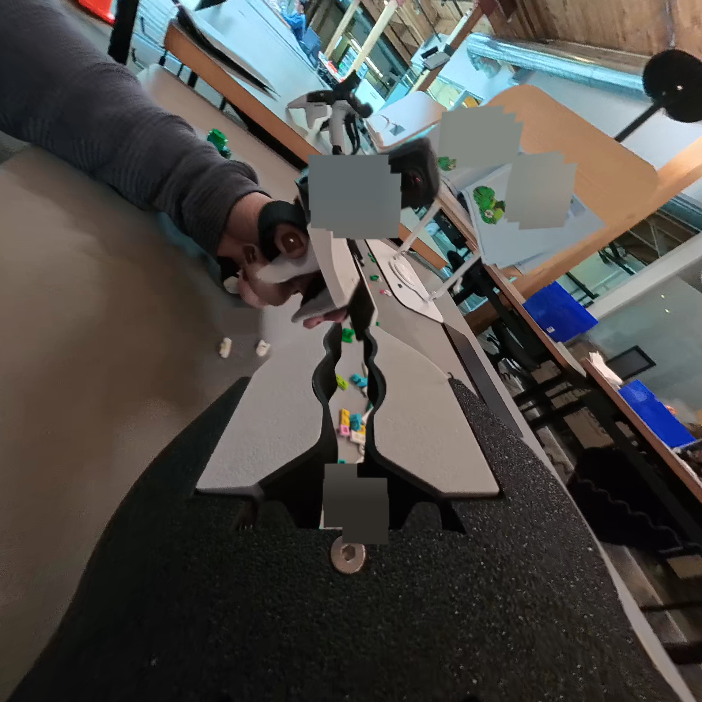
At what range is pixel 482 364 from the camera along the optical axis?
2.098ft

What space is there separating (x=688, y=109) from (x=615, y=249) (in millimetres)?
2781

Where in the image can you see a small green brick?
(347,335)

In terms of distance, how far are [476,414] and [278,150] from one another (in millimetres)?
676

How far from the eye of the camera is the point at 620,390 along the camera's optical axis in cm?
156.5

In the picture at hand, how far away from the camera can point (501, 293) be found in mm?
2059

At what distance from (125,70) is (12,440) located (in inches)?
10.58

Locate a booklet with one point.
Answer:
(532, 236)

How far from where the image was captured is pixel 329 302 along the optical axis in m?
0.190

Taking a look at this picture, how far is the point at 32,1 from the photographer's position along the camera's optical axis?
191mm

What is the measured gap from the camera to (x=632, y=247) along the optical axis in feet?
11.792

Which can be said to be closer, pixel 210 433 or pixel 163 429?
pixel 210 433

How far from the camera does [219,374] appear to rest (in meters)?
0.203

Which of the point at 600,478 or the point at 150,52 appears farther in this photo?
the point at 150,52

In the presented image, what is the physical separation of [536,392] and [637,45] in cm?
503.3

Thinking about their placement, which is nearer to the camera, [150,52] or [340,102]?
[340,102]

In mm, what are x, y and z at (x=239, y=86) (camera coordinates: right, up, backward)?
(-187, 445, -495)

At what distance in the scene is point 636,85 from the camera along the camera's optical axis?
2.931 m

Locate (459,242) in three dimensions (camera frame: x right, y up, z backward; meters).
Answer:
(0.891, 0.894, -2.419)
